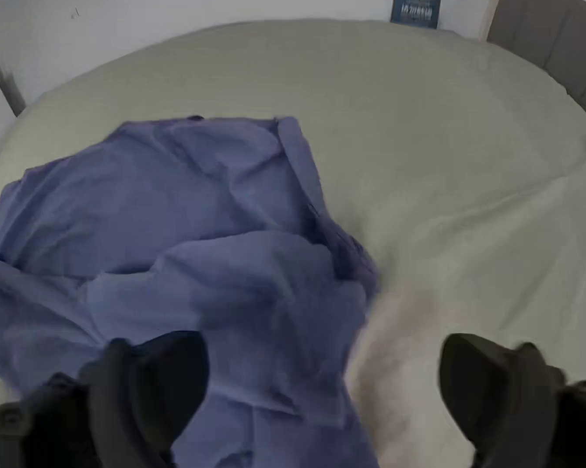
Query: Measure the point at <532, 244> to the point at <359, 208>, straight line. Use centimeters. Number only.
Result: 17.1
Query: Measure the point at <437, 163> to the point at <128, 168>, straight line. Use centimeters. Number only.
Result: 35.3
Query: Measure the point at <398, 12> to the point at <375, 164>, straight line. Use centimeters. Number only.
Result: 82.9
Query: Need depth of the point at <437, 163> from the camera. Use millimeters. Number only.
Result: 209
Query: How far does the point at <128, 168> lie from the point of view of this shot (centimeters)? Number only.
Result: 26.3
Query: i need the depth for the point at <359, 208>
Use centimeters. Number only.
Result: 19.3
